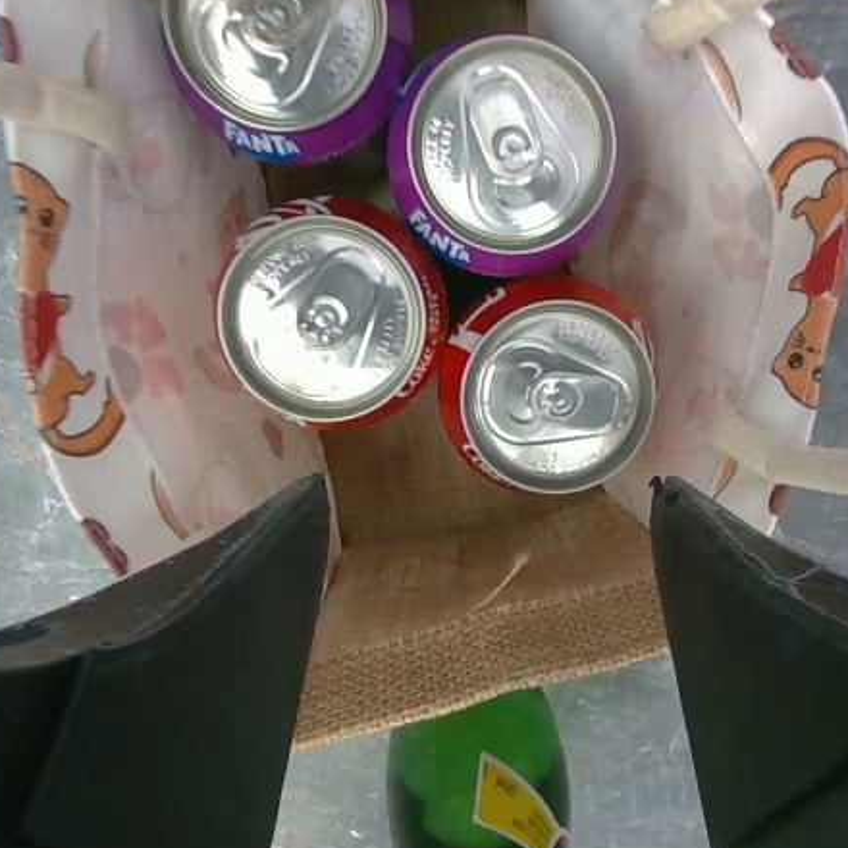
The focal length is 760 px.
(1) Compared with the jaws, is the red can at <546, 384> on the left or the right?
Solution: right
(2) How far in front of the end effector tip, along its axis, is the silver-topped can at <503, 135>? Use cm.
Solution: 9.7 centimeters
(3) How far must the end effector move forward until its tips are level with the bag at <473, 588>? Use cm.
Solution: 2.5 centimeters
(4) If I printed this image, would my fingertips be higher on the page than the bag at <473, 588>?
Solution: yep
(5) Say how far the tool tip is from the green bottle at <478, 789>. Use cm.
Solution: 13.6 centimeters
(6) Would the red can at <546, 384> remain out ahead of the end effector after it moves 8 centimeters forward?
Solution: nope
